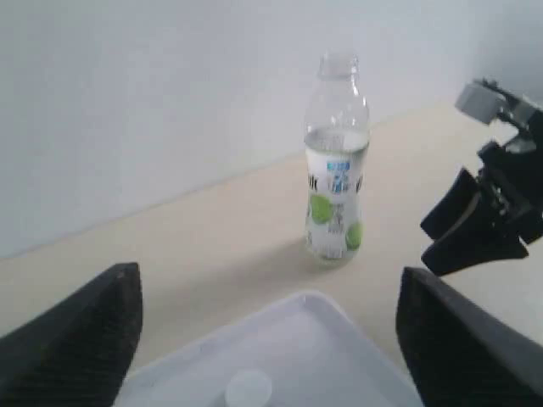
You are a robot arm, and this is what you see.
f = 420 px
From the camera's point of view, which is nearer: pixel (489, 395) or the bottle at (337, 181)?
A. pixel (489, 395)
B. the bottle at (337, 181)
A
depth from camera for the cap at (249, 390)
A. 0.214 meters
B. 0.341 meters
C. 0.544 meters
B
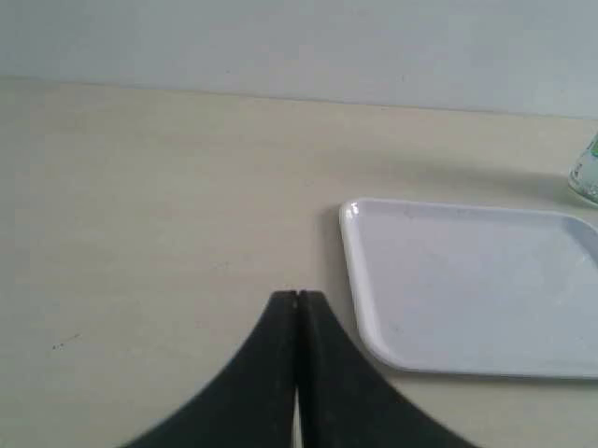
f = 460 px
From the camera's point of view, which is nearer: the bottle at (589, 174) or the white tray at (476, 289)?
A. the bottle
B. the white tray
B
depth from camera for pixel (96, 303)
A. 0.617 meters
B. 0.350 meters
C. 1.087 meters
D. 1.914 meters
B
